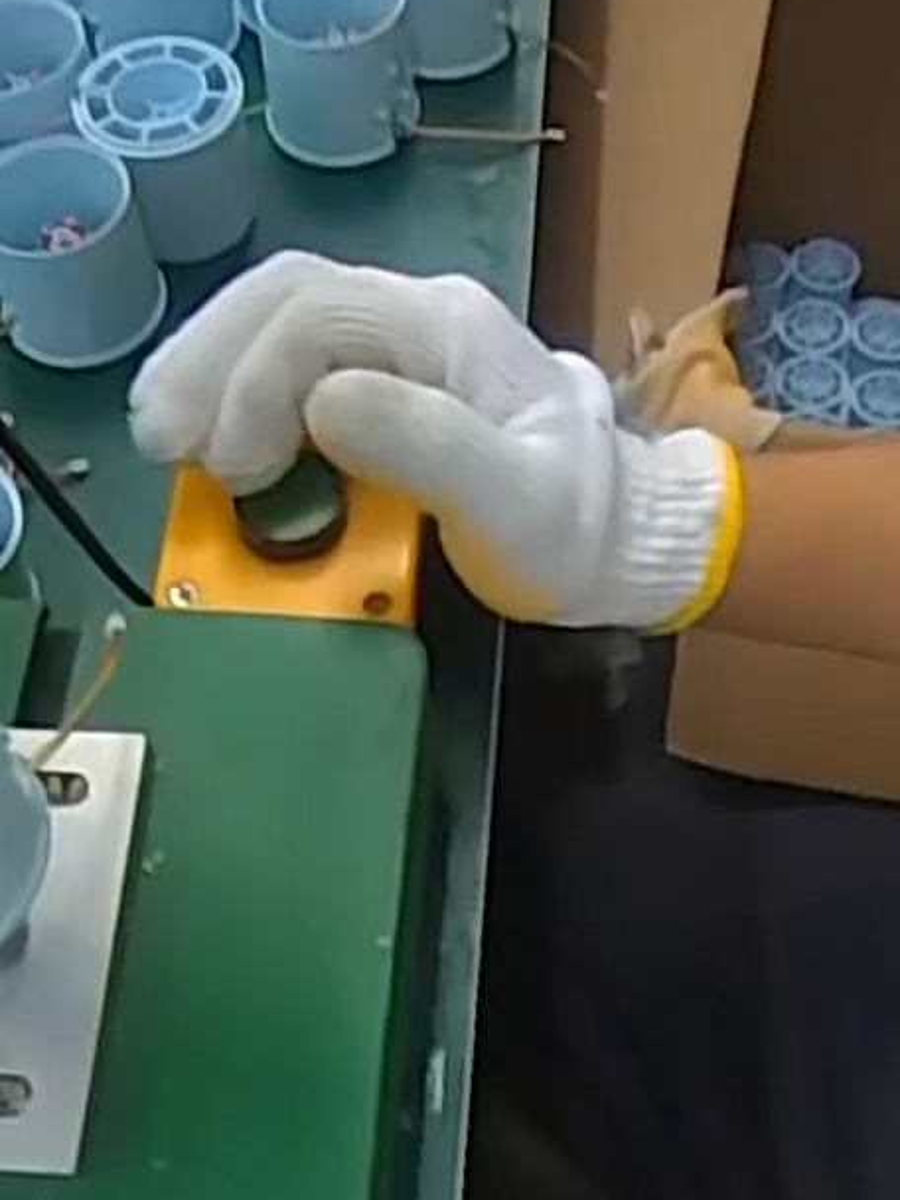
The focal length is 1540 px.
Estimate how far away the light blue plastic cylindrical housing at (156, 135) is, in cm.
52.2
